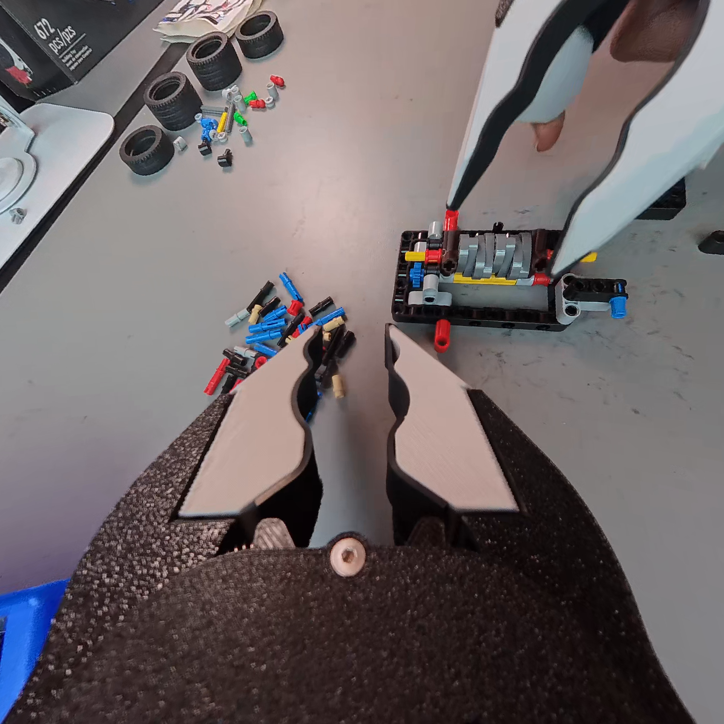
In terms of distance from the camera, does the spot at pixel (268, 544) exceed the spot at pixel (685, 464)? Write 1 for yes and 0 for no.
0
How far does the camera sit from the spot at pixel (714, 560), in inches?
4.5 inches
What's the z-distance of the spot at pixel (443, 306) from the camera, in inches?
6.3 inches
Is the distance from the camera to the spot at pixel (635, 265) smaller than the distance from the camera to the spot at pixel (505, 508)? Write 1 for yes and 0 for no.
0
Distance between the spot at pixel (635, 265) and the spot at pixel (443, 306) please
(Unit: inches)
3.9 inches
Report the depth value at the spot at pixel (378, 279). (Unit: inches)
7.3 inches
